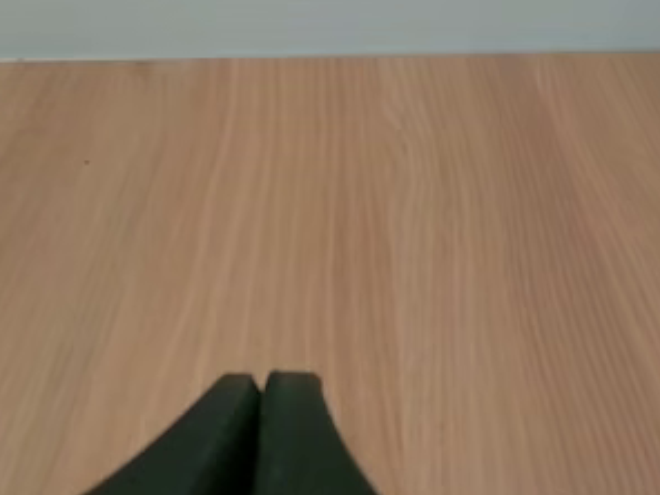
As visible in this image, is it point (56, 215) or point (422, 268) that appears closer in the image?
point (422, 268)

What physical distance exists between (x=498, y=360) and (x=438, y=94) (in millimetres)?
184

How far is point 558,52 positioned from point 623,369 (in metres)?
0.236

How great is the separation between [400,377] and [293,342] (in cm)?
4.1

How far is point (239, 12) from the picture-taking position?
1.522 ft

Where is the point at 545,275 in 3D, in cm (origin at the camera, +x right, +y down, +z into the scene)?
(8.3, 1.0, 33.2)

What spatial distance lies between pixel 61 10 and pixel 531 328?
12.22 inches

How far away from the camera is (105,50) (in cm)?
48.0

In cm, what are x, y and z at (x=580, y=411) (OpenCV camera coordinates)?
(8.2, 5.3, 28.2)

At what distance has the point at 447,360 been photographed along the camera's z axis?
0.301 m

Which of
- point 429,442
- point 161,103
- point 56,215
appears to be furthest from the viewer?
point 161,103

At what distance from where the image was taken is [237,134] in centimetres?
41.9

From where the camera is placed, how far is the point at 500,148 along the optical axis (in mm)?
401

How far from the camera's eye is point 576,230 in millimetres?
354

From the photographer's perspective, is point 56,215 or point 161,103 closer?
point 56,215

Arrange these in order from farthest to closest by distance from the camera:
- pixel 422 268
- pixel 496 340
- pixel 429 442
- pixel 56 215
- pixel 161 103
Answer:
pixel 161 103 > pixel 56 215 > pixel 422 268 > pixel 496 340 > pixel 429 442

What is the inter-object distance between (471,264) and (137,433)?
140 mm

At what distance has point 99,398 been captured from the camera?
0.963ft

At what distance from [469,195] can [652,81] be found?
147 millimetres

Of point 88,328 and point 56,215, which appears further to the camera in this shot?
point 56,215

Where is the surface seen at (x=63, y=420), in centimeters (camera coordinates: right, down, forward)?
(-8.5, 5.5, 28.7)

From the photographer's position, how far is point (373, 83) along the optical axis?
0.453m

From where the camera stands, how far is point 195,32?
0.472 metres
